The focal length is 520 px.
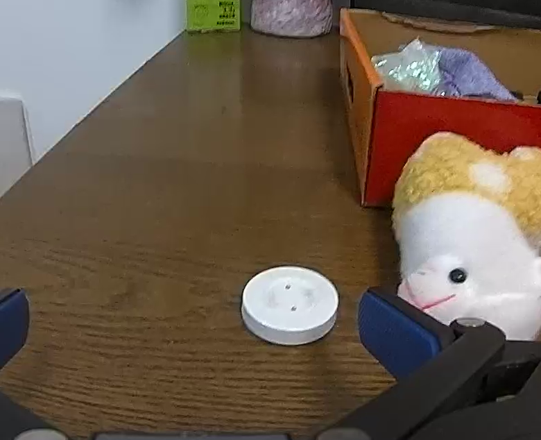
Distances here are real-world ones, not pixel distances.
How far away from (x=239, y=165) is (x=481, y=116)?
0.523ft

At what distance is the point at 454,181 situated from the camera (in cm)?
21.9

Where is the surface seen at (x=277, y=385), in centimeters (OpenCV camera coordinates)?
(0.4, 6.4, 19.3)

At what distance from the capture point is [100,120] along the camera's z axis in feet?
1.32

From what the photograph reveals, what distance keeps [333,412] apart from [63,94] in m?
0.83

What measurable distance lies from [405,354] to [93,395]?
0.12 meters

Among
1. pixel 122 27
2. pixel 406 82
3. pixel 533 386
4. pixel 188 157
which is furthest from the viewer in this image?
pixel 122 27

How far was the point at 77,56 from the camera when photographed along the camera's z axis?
0.81m

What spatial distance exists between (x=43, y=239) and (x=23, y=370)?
9.3 centimetres

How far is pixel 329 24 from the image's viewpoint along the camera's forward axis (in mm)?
655

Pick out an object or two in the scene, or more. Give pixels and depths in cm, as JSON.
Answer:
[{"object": "white round disc", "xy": [289, 305], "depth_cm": 21.7}, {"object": "red cardboard box", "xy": [365, 116], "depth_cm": 28.7}, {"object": "plush toy", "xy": [487, 234], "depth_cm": 19.3}, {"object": "wooden tabletop", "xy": [143, 186], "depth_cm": 31.3}]

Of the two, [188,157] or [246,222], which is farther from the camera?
[188,157]

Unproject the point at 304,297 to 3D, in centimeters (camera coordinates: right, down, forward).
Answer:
(1.5, 3.3, 22.2)

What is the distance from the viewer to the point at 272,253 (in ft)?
0.86

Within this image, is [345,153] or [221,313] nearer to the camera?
[221,313]

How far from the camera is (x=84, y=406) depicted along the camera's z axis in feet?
0.58

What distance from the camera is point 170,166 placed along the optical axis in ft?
1.10

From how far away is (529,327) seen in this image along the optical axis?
0.17m
